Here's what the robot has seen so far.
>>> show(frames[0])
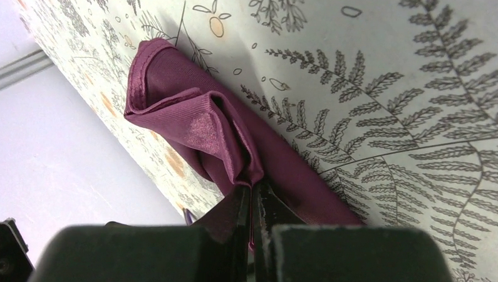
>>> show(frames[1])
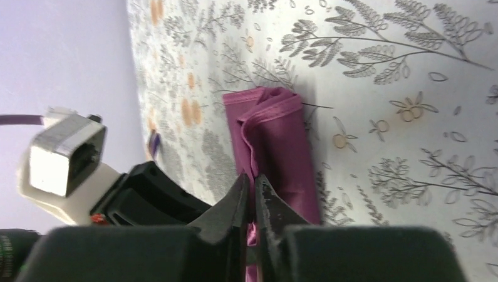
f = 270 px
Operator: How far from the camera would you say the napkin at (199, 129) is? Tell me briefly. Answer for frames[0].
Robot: Looks like 5.0 in.
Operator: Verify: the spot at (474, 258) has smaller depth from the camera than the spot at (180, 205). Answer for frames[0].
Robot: yes
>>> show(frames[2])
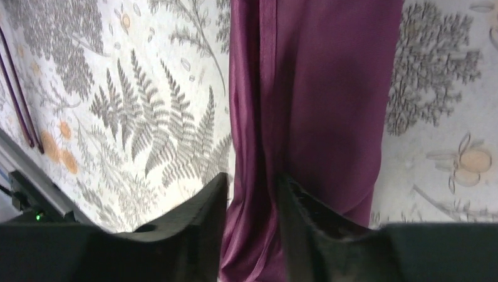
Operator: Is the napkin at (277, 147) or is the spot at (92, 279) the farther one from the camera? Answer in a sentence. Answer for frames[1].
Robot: I'd go with the napkin at (277, 147).
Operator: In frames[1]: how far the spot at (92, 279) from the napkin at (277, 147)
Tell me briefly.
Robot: About 5.1 in apart.
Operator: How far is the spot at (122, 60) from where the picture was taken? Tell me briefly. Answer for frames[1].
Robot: Depth: 27.1 in.
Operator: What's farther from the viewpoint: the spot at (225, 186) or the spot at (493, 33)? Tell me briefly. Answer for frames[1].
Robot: Probably the spot at (225, 186).
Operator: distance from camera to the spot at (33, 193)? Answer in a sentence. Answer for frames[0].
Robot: That's 24.3 in.
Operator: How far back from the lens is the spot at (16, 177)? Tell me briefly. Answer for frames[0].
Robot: Estimated at 23.9 in.
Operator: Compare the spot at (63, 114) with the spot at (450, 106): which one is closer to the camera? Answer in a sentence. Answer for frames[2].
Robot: The spot at (450, 106) is closest.
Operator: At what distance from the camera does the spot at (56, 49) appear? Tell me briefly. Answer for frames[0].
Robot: 17.9 in from the camera.
